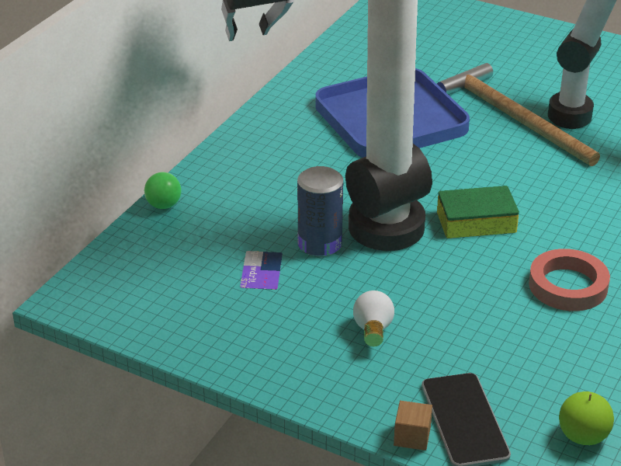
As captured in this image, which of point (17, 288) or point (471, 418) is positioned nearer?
point (471, 418)

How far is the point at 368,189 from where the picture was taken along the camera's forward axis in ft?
6.422

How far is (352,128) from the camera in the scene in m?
2.268

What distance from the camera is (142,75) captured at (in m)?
2.131

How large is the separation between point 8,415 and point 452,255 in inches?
28.34

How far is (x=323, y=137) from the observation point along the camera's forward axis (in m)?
2.253

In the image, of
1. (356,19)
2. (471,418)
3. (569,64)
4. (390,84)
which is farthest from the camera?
(356,19)

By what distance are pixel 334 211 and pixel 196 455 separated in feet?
3.164

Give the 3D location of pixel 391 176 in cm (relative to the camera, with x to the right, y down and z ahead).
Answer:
(11.7, -8.1, 194.6)

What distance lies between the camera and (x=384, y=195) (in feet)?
6.369

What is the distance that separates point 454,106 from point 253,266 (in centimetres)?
52.8

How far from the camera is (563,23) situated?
8.432 feet

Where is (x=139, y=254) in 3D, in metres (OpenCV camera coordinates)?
(-0.253, 0.032, 1.998)

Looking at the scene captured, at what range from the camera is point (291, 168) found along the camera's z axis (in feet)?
7.150

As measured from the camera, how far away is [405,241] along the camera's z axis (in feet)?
6.552

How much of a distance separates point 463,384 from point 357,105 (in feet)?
2.330

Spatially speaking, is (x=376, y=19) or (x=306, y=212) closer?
(x=376, y=19)
